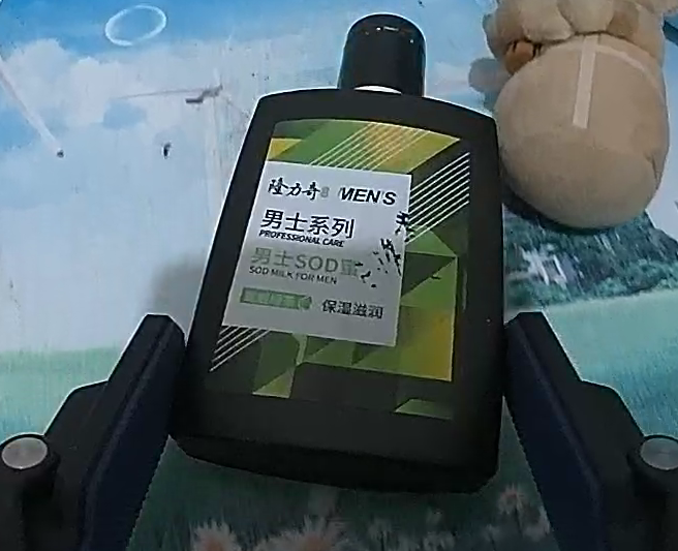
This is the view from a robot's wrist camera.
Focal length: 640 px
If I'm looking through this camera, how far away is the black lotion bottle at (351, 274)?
123 mm.

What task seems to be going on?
The gripper seems to be grasping or about to grasp a black bottle of men's lotion.

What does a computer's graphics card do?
It processes and renders images for display on a screen.

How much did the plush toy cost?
Can't tell from the photo.

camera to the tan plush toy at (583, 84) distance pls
It's roughly 131 mm from the lens.

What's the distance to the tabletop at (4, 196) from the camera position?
Roughly 156 mm from the viewpoint.

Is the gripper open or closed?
The gripper is open, with its jaws spread wide apart.

